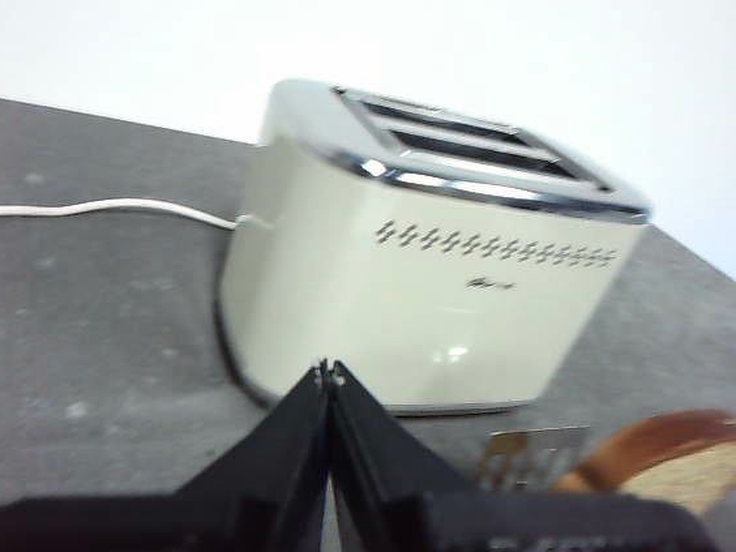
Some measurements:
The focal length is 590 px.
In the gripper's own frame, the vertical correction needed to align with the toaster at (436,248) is 3.4 centimeters down.
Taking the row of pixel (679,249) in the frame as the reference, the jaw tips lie below it.
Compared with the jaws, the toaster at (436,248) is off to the right.
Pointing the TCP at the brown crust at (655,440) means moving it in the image down.
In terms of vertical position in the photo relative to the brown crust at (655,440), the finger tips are further up.
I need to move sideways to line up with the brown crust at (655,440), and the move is 13.0 centimeters right.
